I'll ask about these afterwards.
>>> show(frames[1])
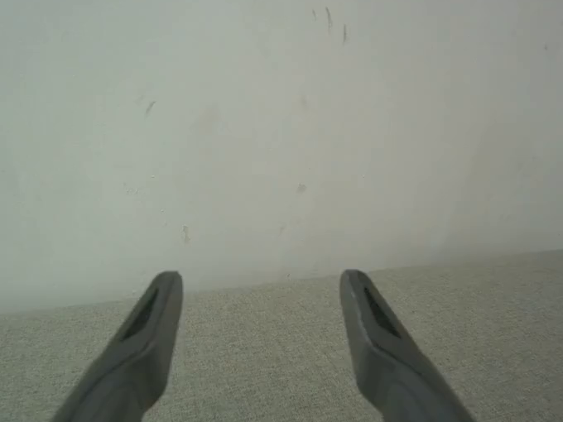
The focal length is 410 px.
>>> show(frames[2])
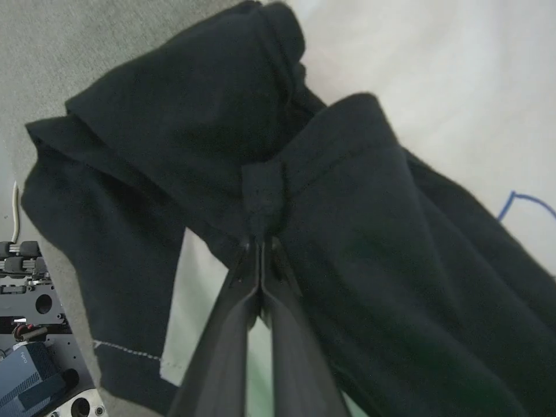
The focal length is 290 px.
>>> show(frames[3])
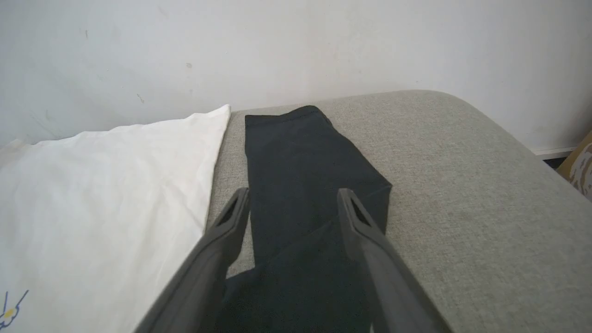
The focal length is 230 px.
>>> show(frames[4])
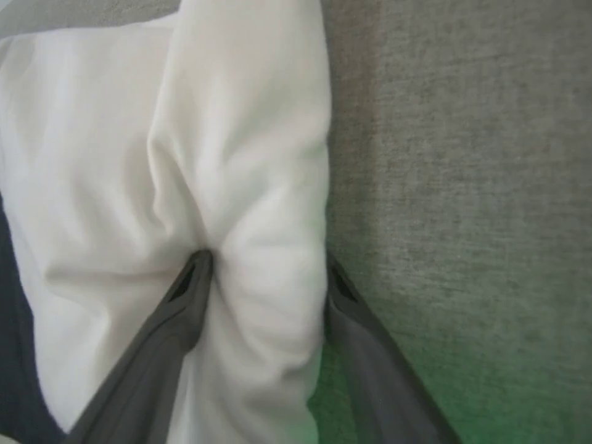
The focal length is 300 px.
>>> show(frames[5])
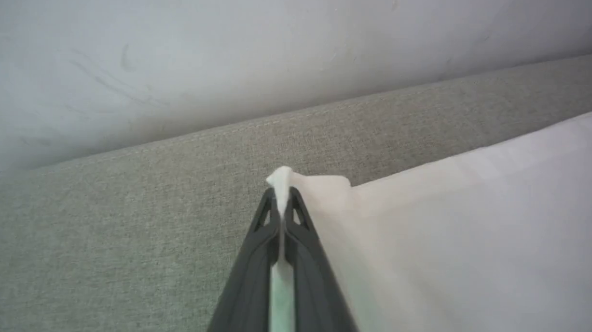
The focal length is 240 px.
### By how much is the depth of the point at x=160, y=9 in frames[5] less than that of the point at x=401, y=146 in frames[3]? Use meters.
0.090 m

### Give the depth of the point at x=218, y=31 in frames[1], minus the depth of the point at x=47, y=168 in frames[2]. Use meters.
0.204 m

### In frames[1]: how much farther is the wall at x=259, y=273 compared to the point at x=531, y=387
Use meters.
0.238 m

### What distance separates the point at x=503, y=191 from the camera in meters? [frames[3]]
0.189 m

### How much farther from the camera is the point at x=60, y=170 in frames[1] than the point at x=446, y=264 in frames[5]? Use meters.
0.229 m

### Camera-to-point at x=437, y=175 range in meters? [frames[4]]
0.094 m

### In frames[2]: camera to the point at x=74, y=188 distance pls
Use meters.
0.142 m

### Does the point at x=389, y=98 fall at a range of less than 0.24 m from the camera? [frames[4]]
yes

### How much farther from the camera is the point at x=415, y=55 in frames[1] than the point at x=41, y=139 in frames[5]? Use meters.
0.144 m

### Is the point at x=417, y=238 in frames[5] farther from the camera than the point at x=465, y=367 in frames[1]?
no

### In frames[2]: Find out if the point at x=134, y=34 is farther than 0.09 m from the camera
yes

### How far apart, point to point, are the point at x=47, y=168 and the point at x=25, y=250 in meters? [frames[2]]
0.290 m

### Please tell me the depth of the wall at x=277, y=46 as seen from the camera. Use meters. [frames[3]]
0.404 m

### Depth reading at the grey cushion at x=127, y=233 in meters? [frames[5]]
0.154 m

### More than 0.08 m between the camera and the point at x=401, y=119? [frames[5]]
yes

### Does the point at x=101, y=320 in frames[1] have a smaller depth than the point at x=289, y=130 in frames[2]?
no

